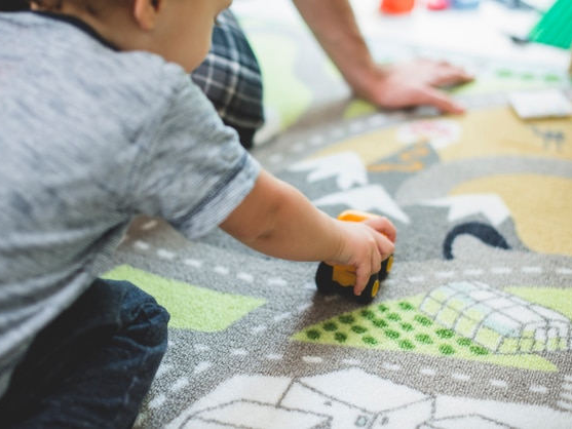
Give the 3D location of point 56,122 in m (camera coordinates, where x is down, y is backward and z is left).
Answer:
(-0.08, -0.51, 0.20)

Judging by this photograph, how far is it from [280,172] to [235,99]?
0.16 metres

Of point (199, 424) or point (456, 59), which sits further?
point (456, 59)

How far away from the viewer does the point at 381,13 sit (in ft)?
5.53

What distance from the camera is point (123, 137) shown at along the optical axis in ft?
1.70

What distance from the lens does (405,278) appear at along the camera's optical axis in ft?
2.91

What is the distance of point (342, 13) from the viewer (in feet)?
4.04

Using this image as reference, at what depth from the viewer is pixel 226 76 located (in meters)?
1.07

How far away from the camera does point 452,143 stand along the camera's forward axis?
3.83 feet

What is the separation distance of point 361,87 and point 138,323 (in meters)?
0.80

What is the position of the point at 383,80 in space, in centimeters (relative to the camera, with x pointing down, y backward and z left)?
(-29, -128, -21)

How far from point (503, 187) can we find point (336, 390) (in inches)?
20.9

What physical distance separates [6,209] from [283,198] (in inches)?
10.8

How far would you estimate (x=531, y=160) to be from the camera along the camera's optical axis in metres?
1.11

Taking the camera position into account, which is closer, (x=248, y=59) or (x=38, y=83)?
(x=38, y=83)

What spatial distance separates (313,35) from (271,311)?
2.29 ft

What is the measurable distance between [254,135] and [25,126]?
0.69m

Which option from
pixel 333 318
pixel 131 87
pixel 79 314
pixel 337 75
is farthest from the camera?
pixel 337 75

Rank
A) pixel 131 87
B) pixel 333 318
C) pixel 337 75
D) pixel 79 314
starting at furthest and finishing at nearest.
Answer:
pixel 337 75
pixel 333 318
pixel 79 314
pixel 131 87

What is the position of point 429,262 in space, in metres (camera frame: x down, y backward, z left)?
(0.07, -0.91, -0.22)

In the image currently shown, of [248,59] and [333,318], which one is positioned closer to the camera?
[333,318]

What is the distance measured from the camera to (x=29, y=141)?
0.51 meters

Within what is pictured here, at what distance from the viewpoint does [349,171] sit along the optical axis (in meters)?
1.10
